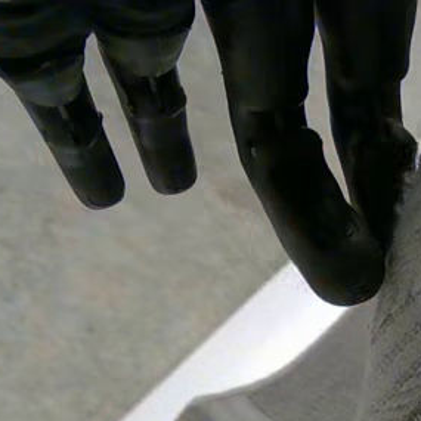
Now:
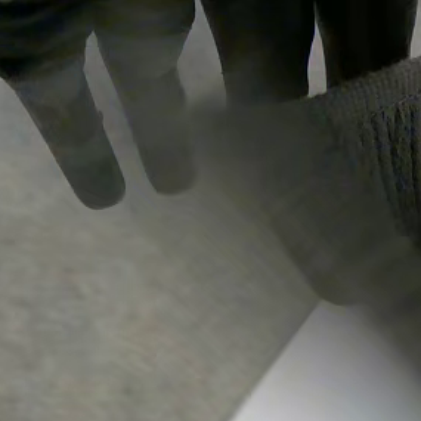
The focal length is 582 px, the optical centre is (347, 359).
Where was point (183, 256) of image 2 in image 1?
[152, 220]
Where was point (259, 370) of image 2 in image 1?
[208, 326]
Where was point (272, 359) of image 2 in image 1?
[221, 319]
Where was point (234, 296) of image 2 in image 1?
[193, 260]
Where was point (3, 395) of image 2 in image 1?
out of view
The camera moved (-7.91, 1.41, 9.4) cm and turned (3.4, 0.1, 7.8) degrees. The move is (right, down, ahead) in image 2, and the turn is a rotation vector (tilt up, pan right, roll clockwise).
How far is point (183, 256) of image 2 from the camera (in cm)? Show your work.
Match in image 1: (152, 220)
Lens distortion: small
Without the rotation = (152, 220) rotated by (-3.4, -0.1, -7.8) degrees = (138, 283)
Parallax in x = 138 - 183 = -45 px
Pixels from centre = 138 - 347 = -209 px
Depth = (focal length * move right - pixels from centre * move ahead) / parallax = (582 * (-7.91) - (-209) * 9.4) / (-45) = (-4603.62 - (-1964.6)) / (-45) = -2639.02 / (-45) = 58.6 cm
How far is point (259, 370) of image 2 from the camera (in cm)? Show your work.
Match in image 1: (208, 326)
Lens distortion: small
Without the rotation = (208, 326) rotated by (-3.4, -0.1, -7.8) degrees = (206, 380)
Parallax in x = 206 - 259 = -53 px
Pixels from centre = 206 - 347 = -141 px
Depth = (focal length * move right - pixels from centre * move ahead) / parallax = (582 * (-7.91) - (-141) * 9.4) / (-53) = (-4603.62 - (-1325.4)) / (-53) = -3278.22 / (-53) = 61.9 cm
